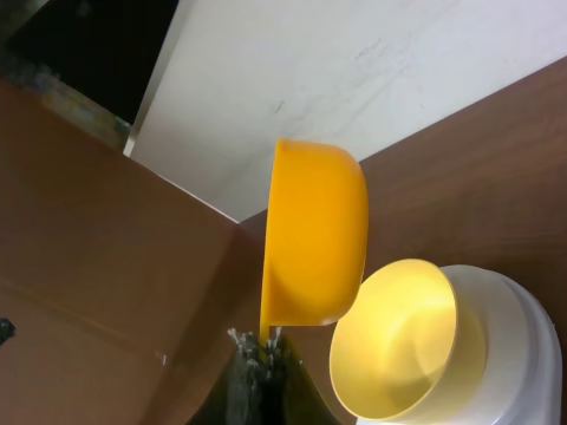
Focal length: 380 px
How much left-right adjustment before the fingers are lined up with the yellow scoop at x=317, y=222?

0.5 inches right.

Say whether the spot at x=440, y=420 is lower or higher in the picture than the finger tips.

Lower.

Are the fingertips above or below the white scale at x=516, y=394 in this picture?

Above.

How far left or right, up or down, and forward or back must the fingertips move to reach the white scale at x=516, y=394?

5.8 inches right, 4.9 inches down and 3.6 inches forward.

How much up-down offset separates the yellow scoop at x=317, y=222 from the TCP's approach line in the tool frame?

1.0 inches up.

